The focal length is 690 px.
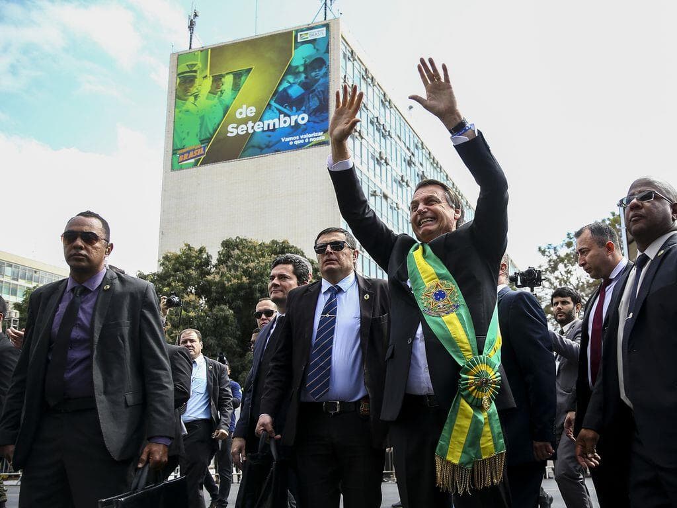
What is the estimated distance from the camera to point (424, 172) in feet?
190

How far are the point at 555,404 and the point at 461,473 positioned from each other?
170 centimetres

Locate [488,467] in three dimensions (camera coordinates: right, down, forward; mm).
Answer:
(678, 964, 3107)

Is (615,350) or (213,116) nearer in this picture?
(615,350)

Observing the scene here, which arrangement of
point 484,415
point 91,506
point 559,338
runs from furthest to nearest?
point 559,338 > point 91,506 > point 484,415

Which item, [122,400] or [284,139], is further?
[284,139]

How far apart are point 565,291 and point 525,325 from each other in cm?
321

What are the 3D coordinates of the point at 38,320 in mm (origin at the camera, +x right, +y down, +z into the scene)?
(-1936, 429, 4453)

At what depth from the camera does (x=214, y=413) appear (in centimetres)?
914

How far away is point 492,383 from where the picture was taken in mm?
3162

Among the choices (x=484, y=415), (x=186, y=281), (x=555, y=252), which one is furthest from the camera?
(x=555, y=252)

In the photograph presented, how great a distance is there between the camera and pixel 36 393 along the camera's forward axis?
4.05 meters

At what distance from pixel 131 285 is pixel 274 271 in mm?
1877

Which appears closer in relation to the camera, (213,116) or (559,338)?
(559,338)

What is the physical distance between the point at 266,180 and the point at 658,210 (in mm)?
38276

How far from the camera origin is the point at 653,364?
3.40 m

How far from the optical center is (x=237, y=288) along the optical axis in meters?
26.7

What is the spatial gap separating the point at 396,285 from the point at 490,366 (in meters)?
0.73

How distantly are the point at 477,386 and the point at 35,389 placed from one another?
2590 millimetres

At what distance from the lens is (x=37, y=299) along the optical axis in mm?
4543

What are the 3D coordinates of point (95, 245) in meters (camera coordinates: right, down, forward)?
(-1.56, -0.06, 4.44)

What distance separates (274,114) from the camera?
1642 inches

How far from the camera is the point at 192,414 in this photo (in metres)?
8.93
